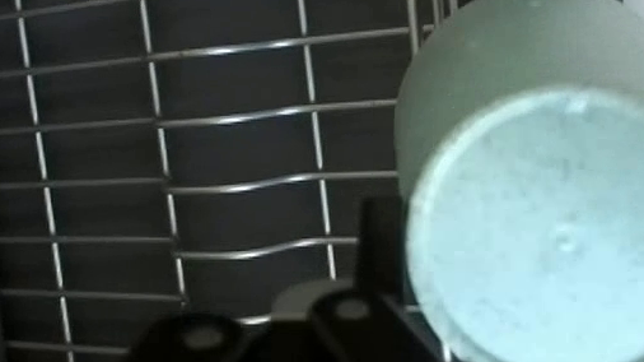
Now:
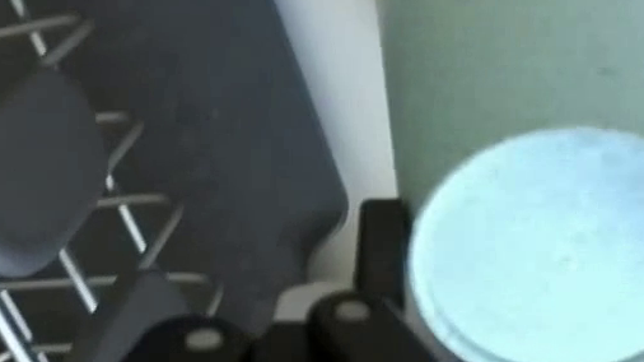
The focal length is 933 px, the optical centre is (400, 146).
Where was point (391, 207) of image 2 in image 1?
on the gripper
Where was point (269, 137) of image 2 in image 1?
hidden
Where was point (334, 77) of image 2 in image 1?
out of view
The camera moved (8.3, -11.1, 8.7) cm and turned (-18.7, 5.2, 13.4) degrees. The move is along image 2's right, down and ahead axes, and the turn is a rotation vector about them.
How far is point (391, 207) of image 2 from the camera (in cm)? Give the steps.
Match in image 1: it moves with the camera, so can't triangulate
Depth by eye ≈ 15.7 cm
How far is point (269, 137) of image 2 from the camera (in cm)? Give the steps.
Match in image 1: hidden, so can't triangulate
Depth by eye ≈ 31.8 cm
